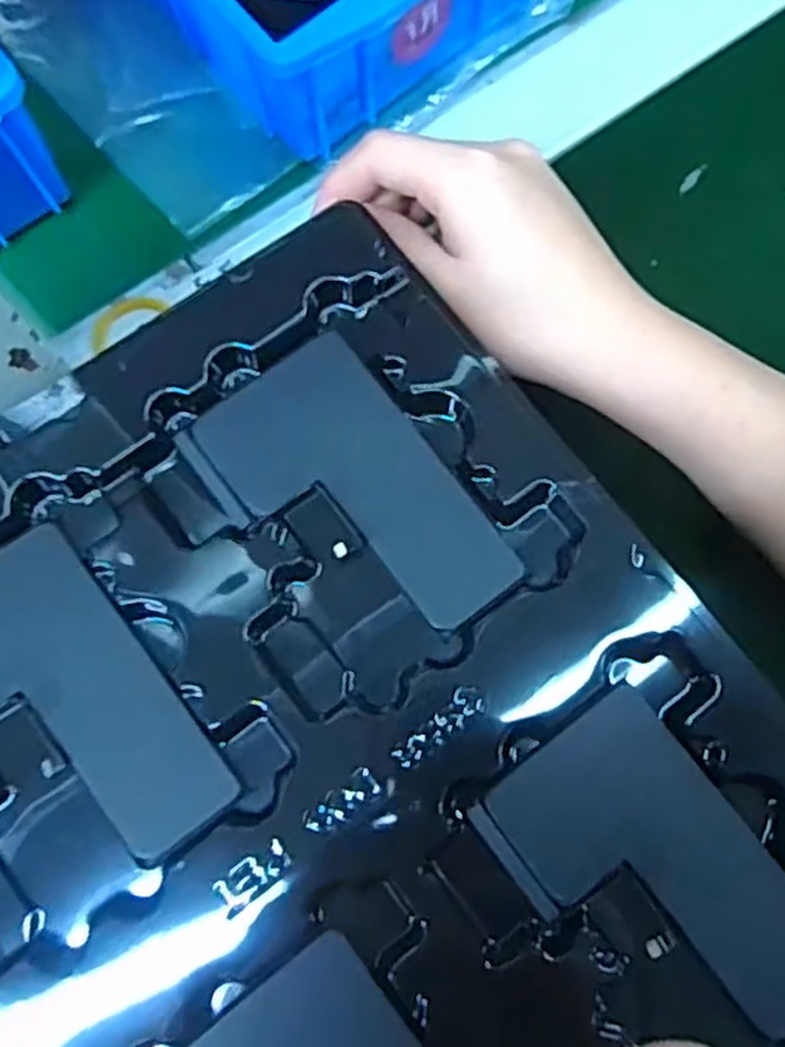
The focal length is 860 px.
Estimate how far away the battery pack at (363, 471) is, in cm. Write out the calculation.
Endpoints: (251, 382), (457, 628)
Actual span ≈ 9.4 cm
Apparent span = √((457 − 251)² + (628 − 382)²) = 321 px
Distance from the camera = focal length × actual span ÷ apparent span = 860 × 9.4 ÷ 321 = 25.2 cm
